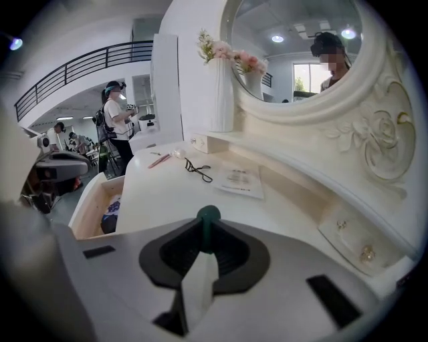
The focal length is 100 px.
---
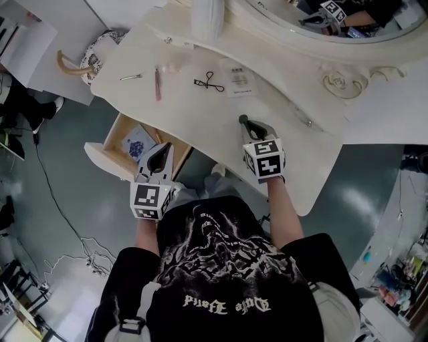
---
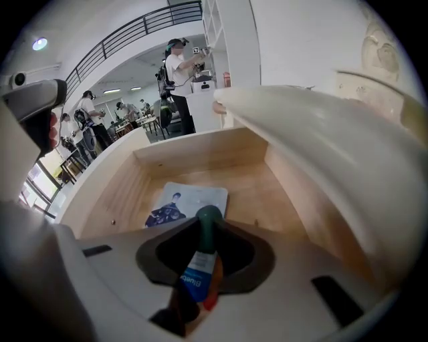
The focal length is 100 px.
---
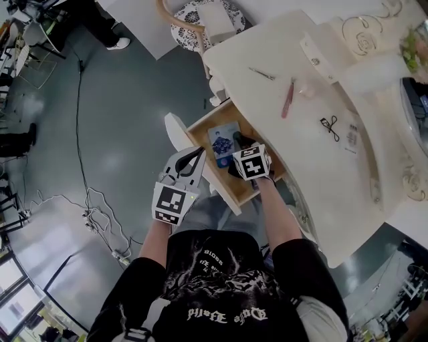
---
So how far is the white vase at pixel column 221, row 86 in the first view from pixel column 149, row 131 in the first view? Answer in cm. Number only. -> 146.2
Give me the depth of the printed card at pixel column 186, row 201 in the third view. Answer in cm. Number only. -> 15.1
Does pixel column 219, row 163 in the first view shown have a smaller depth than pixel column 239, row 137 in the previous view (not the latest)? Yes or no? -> no
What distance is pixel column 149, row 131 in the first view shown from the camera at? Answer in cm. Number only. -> 132.7
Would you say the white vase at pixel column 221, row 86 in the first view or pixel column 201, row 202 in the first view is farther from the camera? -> white vase at pixel column 221, row 86 in the first view
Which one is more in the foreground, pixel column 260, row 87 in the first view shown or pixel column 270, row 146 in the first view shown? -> pixel column 270, row 146 in the first view shown
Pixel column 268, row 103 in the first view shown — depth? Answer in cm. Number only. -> 22.0
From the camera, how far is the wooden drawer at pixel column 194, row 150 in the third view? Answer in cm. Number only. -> 17.1
